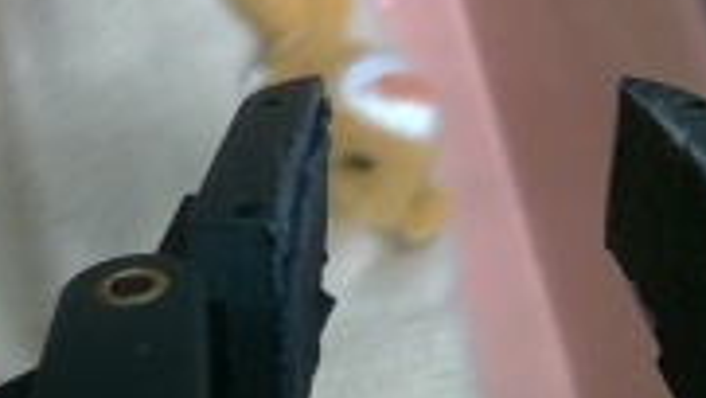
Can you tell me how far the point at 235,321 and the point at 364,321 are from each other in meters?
0.096

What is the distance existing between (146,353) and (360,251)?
0.364ft

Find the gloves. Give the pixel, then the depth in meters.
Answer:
(56, 37), 0.152 meters

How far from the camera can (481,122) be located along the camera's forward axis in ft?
0.756

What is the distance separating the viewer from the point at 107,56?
15.4cm

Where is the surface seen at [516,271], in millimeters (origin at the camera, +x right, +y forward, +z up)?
(43, 225, -19)

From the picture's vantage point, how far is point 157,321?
0.219 feet

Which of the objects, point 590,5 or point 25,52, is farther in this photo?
point 590,5

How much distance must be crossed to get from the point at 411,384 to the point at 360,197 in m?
0.037

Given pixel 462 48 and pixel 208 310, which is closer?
pixel 208 310

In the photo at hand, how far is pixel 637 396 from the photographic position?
20.4 cm

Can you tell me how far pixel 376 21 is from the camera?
22.0cm

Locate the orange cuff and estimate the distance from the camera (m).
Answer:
(392,111), 0.165 m

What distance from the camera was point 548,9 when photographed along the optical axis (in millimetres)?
207

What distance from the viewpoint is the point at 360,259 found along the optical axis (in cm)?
17.3

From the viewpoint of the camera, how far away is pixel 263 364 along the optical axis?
0.076 meters

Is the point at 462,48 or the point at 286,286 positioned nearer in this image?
the point at 286,286

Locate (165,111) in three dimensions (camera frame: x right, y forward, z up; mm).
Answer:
(-34, 155, 16)

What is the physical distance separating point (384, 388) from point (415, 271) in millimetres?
25
